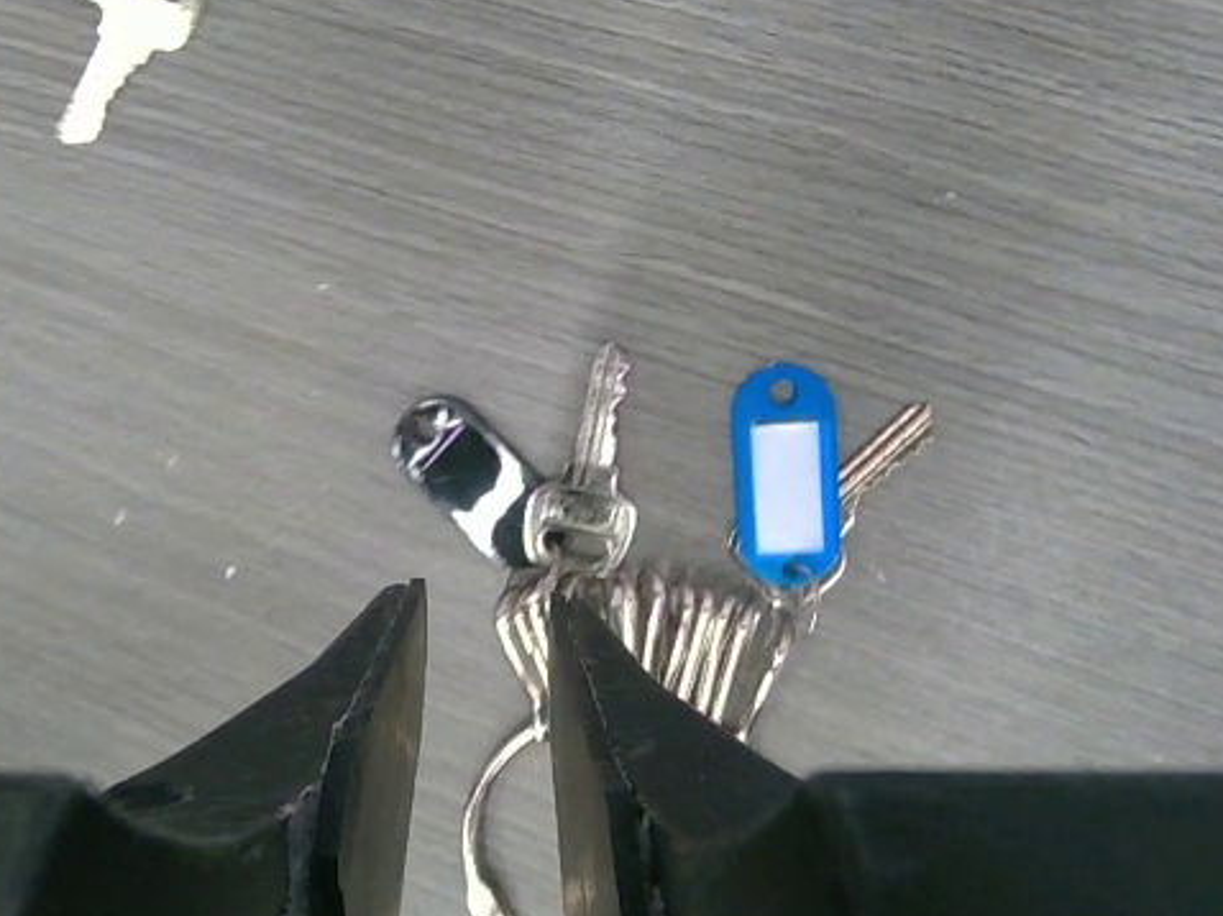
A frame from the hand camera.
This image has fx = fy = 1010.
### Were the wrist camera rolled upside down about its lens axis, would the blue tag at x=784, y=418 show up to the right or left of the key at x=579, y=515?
left

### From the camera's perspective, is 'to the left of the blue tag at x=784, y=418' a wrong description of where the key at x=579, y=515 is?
no

